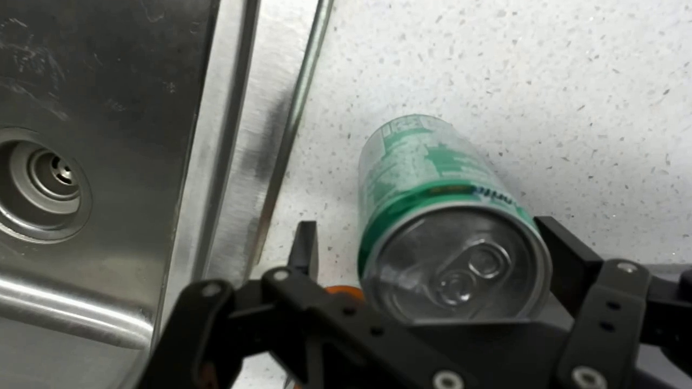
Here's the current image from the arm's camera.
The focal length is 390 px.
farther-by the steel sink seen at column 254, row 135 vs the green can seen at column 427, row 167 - 7 cm
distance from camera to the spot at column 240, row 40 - 19 cm
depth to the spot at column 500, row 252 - 12 cm
